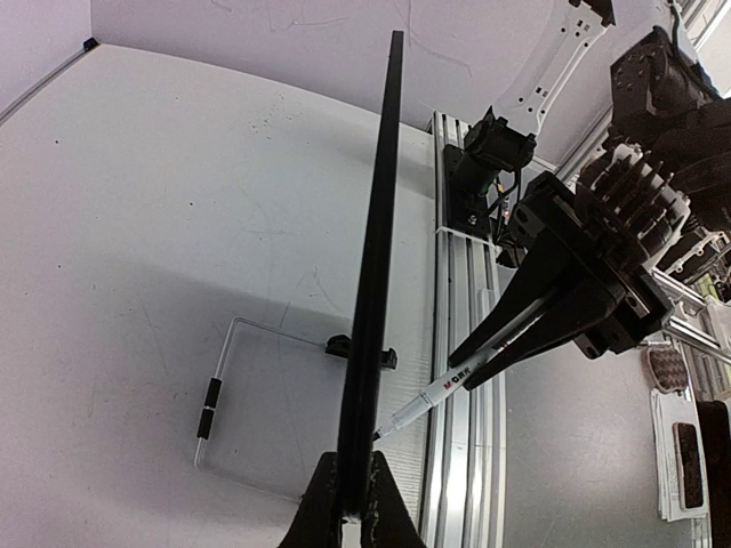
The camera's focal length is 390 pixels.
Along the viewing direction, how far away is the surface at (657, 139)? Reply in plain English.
Seen from the camera, the surface at (657, 139) lies at a depth of 18.4 centimetres.
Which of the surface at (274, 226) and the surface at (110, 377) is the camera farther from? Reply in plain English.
Of the surface at (274, 226) and the surface at (110, 377), the more distant from the viewpoint is the surface at (274, 226).
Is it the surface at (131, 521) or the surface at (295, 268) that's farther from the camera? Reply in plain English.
As for the surface at (131, 521) and the surface at (295, 268), the farther away is the surface at (295, 268).
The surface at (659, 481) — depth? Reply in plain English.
Measured from the camera, the surface at (659, 481) is 39.4 centimetres away.
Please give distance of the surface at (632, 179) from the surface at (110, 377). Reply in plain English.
The straight-line distance between the surface at (632, 179) and the surface at (110, 377) is 39.4 centimetres.
